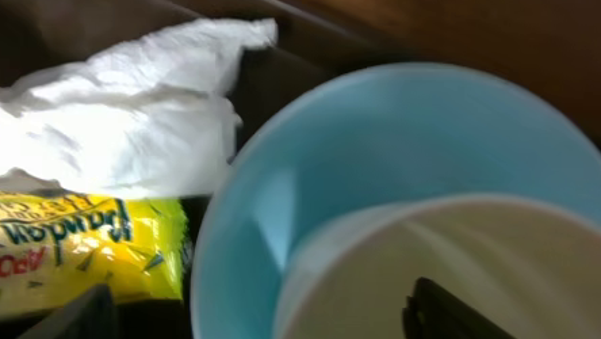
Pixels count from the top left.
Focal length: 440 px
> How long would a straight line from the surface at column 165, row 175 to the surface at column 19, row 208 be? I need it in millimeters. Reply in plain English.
The Euclidean distance from the surface at column 165, row 175 to the surface at column 19, row 208 measures 45mm.
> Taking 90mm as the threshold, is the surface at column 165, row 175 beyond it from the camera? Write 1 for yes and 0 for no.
1
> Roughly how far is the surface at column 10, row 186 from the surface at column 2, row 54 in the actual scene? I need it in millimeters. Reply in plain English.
From the surface at column 10, row 186 to the surface at column 2, row 54 it is 64mm.
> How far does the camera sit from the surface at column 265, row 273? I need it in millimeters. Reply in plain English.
In this image, the depth of the surface at column 265, row 273 is roughly 127mm.
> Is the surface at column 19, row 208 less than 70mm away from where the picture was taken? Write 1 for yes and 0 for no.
0
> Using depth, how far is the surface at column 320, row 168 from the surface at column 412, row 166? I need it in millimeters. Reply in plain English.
A string stretched from the surface at column 320, row 168 to the surface at column 412, row 166 would measure 31mm.
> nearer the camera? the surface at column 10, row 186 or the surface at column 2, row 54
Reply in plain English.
Of the two, the surface at column 10, row 186 and the surface at column 2, row 54, the one nearest the camera is the surface at column 10, row 186.
